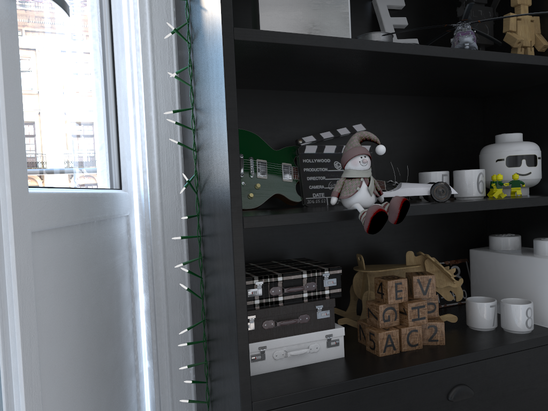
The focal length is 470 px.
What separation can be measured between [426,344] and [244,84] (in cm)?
69

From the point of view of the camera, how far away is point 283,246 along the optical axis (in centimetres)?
116

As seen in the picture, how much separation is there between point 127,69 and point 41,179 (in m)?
0.58

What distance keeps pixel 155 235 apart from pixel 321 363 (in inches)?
18.0

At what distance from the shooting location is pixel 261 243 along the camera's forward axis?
113 cm

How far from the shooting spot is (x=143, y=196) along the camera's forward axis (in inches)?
42.8

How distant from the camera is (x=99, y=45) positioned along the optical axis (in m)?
1.02

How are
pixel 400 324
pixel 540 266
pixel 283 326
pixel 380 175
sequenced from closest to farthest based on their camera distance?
pixel 283 326 → pixel 400 324 → pixel 540 266 → pixel 380 175

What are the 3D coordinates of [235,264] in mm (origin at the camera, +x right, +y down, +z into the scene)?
(-62, 88, 758)

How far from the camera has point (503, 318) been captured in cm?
108

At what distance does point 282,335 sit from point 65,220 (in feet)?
1.45

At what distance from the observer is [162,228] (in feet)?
3.51

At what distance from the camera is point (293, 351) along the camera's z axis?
91 centimetres

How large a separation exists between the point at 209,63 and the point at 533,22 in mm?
875

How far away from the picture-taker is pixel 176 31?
3.01 feet

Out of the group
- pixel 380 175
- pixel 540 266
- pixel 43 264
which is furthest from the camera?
pixel 380 175

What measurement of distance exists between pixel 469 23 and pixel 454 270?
0.58 m

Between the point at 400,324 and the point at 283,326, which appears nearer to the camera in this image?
the point at 283,326

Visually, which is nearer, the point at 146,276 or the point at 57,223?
the point at 57,223

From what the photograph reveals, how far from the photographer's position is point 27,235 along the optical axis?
0.62m

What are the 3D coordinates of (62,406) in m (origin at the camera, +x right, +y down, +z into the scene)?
(-0.32, 0.30, 0.72)

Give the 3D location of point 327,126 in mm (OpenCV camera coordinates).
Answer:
(134, -209, 1197)

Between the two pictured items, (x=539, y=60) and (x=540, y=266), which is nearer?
(x=539, y=60)
